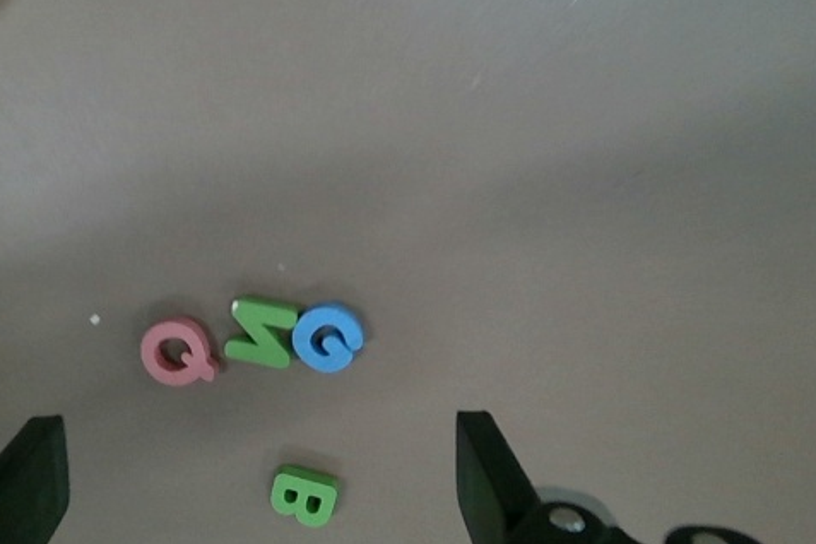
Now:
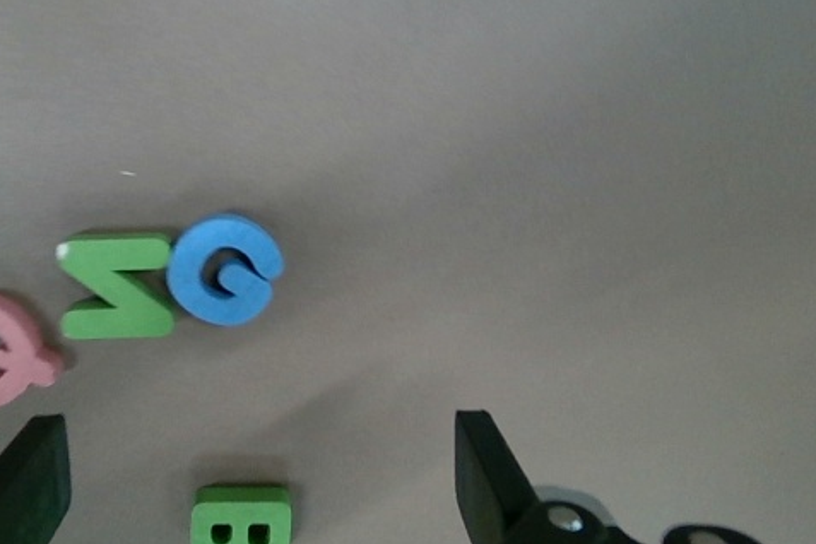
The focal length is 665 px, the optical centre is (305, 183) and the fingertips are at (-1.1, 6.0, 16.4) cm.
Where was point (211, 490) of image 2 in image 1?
[289, 467]
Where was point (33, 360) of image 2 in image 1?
[204, 363]
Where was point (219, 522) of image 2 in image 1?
[291, 488]
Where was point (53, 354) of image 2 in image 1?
[215, 363]
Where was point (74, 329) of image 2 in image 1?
[230, 351]
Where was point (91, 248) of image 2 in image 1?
[251, 308]
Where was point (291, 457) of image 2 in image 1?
[343, 460]
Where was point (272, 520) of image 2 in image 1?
[323, 496]
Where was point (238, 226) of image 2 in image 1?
[340, 314]
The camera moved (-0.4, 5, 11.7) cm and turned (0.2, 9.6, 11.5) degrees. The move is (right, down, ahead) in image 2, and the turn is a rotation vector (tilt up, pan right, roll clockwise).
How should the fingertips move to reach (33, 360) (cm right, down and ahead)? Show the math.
Same point in image 1: (204, 363)
Lens distortion: small
With the camera's turn undone = (204, 363) rotated by (-0.2, -9.6, -11.5) degrees = (127, 401)
Disparity in x = 127 − 33 = 94 px
Pixels from centre = 127 − 305 = -178 px
Depth = (focal length × move right − pixels from centre × move ahead) ÷ disparity = (665 × (-0.4) − (-178) × 11.7) ÷ 94 = (-266 − (-2082.6)) ÷ 94 = 1816.6 ÷ 94 = 19.3 cm
Right of the camera = (x − centre x) × depth ÷ focal length = (33 − 305) × 19.3 ÷ 665 = -7.9 cm
Down from the camera = (y − centre y) × depth ÷ focal length = (360 − 183) × 19.3 ÷ 665 = 5.1 cm
From the fingertips = (right, down, depth) − fingertips = (-7.9, 5.1, 19.3) − (-1.1, 6.0, 16.4) = (-6.8, -0.9, 2.9) cm
Between the fingers? no
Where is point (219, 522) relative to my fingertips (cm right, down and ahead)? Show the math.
Same point in image 1: (291, 488)
Lens distortion: small, but there's too little parallax to triangulate reliably
Estimated depth ≈ 20.2 cm
Right of the camera = (x − centre x) × depth ÷ focal length = (219 − 305) × 20.2 ÷ 665 = -2.6 cm
Down from the camera = (y − centre y) × depth ÷ focal length = (522 − 183) × 20.2 ÷ 665 = 10.3 cm
From the fingertips = (right, down, depth) − fingertips = (-2.6, 10.3, 20.2) − (-1.1, 6.0, 16.4) = (-1.5, 4.3, 3.8) cm
Between the fingers? no
